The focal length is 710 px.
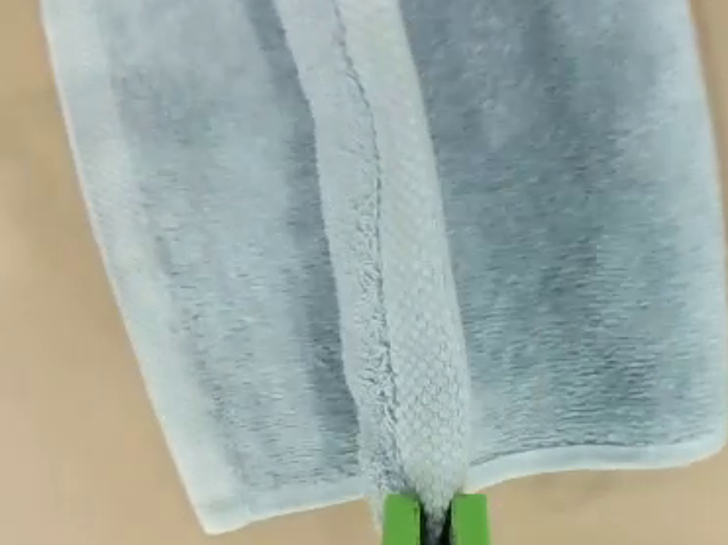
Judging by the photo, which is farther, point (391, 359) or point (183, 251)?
point (183, 251)

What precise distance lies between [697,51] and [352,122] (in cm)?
10.3

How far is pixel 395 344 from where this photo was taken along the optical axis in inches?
5.95

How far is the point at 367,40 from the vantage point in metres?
0.163

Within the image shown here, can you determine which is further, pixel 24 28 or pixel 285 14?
pixel 24 28

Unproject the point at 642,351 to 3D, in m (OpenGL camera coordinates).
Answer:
(0.078, -0.022, -0.189)

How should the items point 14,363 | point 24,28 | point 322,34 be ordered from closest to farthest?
1. point 322,34
2. point 24,28
3. point 14,363

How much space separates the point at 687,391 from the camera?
0.190 metres

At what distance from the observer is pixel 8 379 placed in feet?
0.739

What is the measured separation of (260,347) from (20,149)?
0.101m

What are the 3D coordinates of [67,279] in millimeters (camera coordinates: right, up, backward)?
(-95, 0, -216)

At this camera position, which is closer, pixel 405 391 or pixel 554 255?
pixel 405 391

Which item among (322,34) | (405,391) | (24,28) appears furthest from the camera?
(24,28)

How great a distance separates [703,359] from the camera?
0.189m

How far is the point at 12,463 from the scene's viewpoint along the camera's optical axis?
0.761ft

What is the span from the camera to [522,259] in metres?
0.190

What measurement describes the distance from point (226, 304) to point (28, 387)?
3.18 inches

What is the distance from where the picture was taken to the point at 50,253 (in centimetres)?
21.5

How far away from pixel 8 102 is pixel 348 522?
17.6 cm

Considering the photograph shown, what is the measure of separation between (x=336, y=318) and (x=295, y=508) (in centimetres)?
6.6

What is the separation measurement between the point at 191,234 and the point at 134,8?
71 millimetres

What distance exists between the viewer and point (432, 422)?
0.147m

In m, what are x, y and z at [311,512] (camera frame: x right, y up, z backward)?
(-0.018, -0.078, -0.222)
